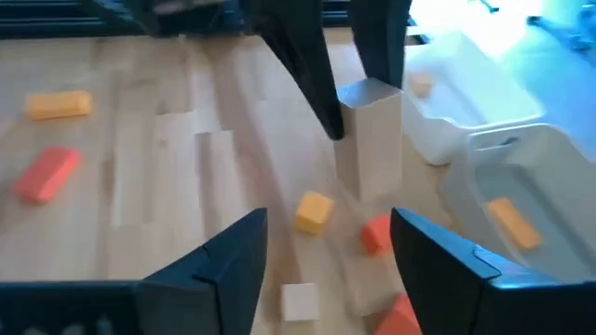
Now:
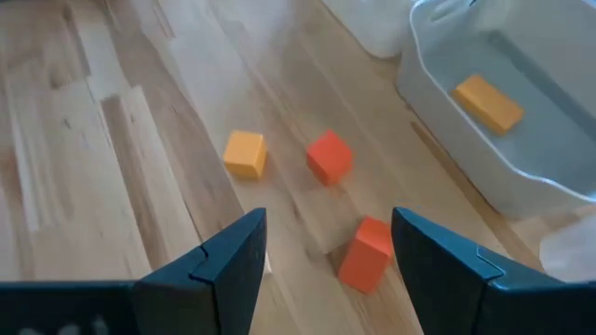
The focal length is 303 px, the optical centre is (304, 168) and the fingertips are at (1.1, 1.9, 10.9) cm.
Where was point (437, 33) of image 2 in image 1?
[478, 158]
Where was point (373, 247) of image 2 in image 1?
[407, 319]
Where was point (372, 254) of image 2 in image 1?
[405, 325]
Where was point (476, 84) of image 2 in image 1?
[504, 205]
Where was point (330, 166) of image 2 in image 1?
[382, 241]
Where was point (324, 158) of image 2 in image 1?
[379, 234]
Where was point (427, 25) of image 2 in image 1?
[474, 151]
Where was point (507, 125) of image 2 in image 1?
[527, 245]
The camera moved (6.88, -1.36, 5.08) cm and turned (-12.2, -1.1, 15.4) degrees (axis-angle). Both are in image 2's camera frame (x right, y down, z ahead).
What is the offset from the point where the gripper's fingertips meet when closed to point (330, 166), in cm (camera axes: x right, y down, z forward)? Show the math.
Match in image 1: (382, 241)
Lens distortion: small
Without the rotation = (382, 241) rotated by (12.2, 1.1, -15.4) degrees = (394, 153)
Parallax in x = 394 - 330 = 64 px
Pixels from centre = 394 - 304 = 90 px
Depth = (focal length * move right - pixels from centre * move ahead) / parallax = (303 * 6.88 - 90 * 5.08) / 64 = (2084.64 - 457.2) / 64 = 1627.44 / 64 = 25.4 cm
Right of the camera = (x - centre x) * depth / focal length = (330 - 304) * 25.4 / 303 = 2.2 cm
Down from the camera = (y - centre y) * depth / focal length = (166 - 168) * 25.4 / 303 = -0.2 cm
From the fingertips = (right, down, depth) - fingertips = (2.2, -0.2, 25.4) - (1.1, 1.9, 10.9) = (1.1, -2.1, 14.5) cm
Between the fingers? no
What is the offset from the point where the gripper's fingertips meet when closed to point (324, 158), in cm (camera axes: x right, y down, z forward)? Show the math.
Match in image 1: (379, 234)
Lens distortion: small
Without the rotation = (379, 234) rotated by (12.2, 1.1, -15.4) degrees = (390, 147)
Parallax in x = 390 - 324 = 66 px
Pixels from centre = 390 - 304 = 86 px
Depth = (focal length * move right - pixels from centre * move ahead) / parallax = (303 * 6.88 - 86 * 5.08) / 66 = (2084.64 - 436.88) / 66 = 1647.76 / 66 = 25.0 cm
Right of the camera = (x - centre x) * depth / focal length = (324 - 304) * 25.0 / 303 = 1.7 cm
Down from the camera = (y - centre y) * depth / focal length = (158 - 168) * 25.0 / 303 = -0.8 cm
From the fingertips = (right, down, depth) - fingertips = (1.7, -0.8, 25.0) - (1.1, 1.9, 10.9) = (0.6, -2.7, 14.1) cm
Between the fingers? no
